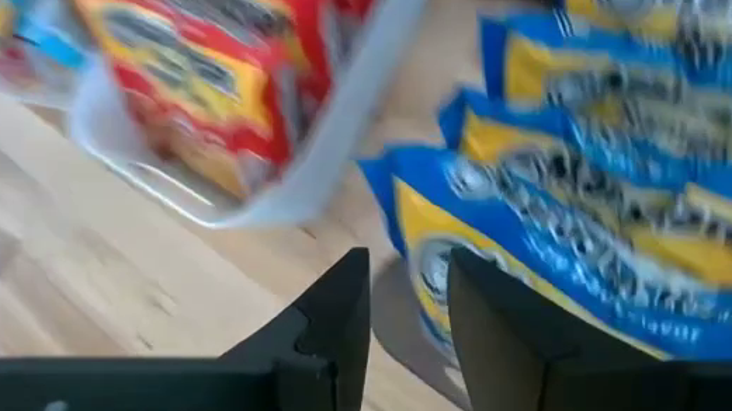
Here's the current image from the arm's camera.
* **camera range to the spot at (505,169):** 16.8cm
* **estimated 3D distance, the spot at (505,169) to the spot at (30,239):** 38.6cm
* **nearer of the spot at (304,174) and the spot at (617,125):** the spot at (617,125)
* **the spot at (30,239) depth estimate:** 37.0cm
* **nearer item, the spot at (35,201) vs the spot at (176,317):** the spot at (176,317)
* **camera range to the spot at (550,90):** 16.3cm
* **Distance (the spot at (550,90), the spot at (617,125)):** 2.7cm
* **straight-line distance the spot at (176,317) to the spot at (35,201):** 17.7cm
